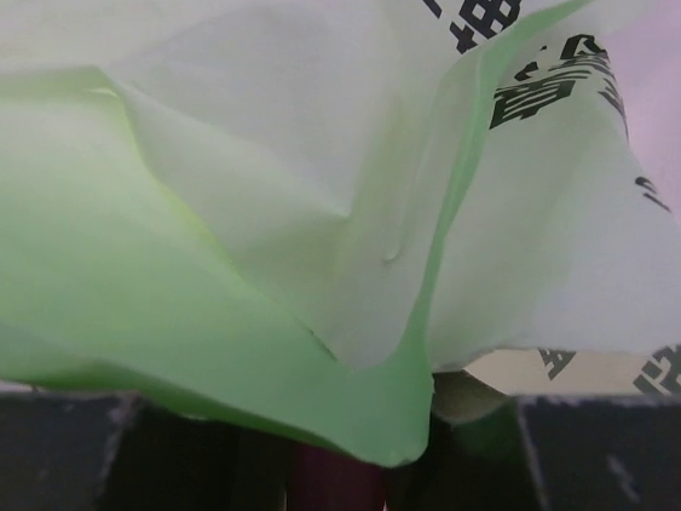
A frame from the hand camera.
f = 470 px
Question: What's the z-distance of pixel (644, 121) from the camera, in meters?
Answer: 0.223 m

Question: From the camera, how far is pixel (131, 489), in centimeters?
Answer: 3.4 cm

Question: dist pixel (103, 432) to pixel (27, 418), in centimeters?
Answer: 0.6 cm

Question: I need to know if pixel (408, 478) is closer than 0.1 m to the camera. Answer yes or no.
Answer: yes

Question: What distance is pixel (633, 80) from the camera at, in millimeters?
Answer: 220 mm

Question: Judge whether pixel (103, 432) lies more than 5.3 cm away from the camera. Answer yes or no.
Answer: no

